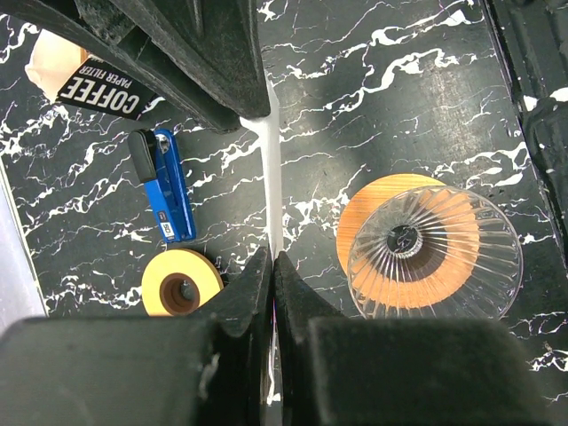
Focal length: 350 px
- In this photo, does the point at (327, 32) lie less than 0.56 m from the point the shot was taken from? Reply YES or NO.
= YES
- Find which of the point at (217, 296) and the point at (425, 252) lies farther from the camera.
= point at (425, 252)
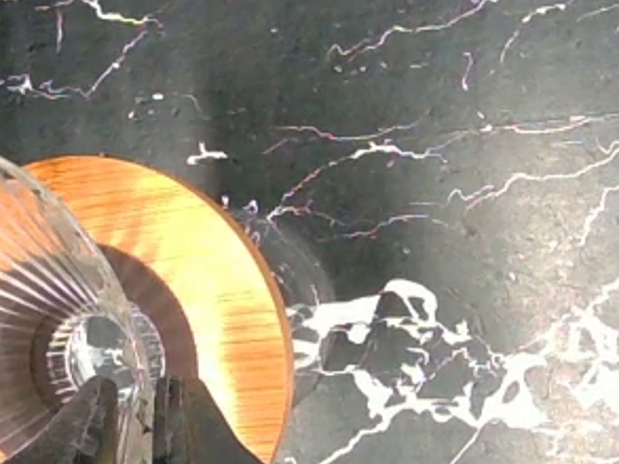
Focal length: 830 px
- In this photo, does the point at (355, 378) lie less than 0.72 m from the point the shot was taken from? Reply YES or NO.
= YES
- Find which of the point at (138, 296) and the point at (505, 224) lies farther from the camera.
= point at (505, 224)
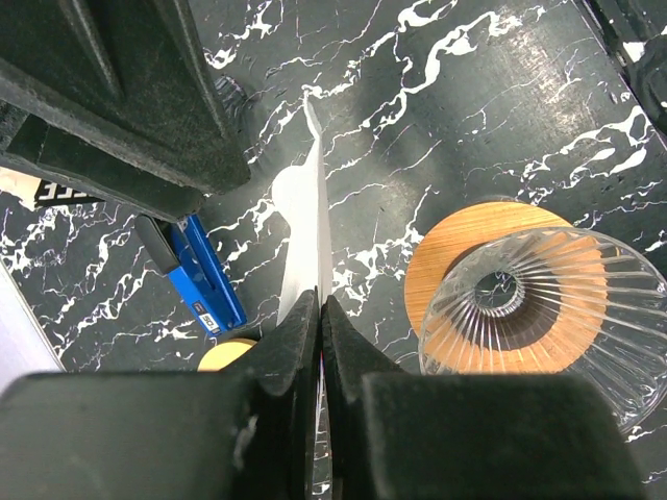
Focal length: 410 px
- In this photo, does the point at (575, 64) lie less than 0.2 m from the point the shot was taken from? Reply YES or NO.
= NO
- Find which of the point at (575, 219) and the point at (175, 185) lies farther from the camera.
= point at (575, 219)
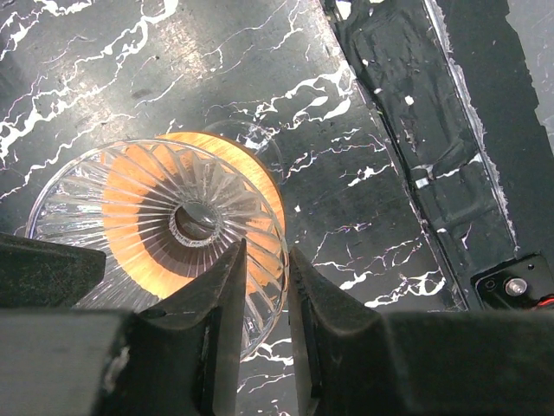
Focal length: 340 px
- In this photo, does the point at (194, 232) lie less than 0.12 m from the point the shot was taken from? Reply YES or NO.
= NO
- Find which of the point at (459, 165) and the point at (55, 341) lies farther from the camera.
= point at (459, 165)
